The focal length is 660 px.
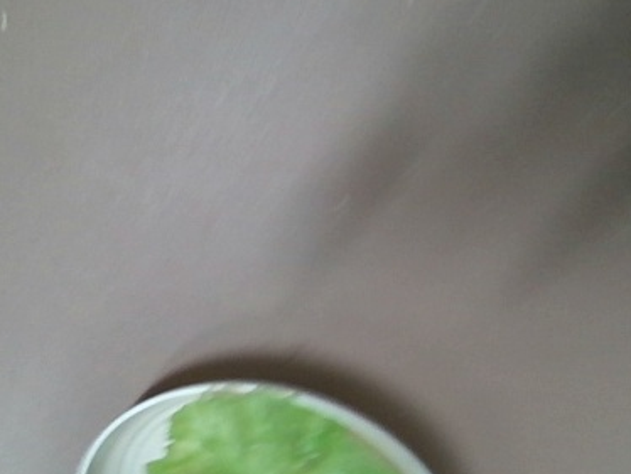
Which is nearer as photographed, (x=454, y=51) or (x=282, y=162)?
(x=454, y=51)

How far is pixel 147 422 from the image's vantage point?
30.8 centimetres

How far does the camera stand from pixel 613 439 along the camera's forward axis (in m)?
0.292

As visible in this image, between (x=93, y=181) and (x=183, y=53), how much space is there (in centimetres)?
7.3

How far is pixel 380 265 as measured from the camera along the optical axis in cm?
28.3

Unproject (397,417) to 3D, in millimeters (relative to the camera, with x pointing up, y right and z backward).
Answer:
(-85, 38, -307)

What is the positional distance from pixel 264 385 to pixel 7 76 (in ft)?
0.582

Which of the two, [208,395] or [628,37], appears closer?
[628,37]

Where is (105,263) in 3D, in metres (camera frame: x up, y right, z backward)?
(-0.013, -0.100, -0.305)

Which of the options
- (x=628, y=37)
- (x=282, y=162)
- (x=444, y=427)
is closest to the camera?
(x=628, y=37)

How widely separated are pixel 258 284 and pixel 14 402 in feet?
0.537

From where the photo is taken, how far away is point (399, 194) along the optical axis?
272 mm

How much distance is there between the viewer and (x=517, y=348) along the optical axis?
0.286 meters

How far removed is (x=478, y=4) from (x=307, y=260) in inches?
4.74

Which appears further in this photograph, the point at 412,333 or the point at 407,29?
the point at 412,333

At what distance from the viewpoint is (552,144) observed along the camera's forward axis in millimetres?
256

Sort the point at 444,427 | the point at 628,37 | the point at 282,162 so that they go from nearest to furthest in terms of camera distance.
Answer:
1. the point at 628,37
2. the point at 282,162
3. the point at 444,427

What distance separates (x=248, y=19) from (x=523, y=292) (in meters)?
0.157

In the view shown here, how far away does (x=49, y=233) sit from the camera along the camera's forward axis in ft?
0.998

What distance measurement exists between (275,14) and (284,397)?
15.9 centimetres

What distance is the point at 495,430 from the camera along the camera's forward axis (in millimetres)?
301

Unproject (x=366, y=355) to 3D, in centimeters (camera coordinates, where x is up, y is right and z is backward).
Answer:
(-5.4, 2.3, -29.9)

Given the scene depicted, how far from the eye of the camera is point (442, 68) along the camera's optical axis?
0.253 m
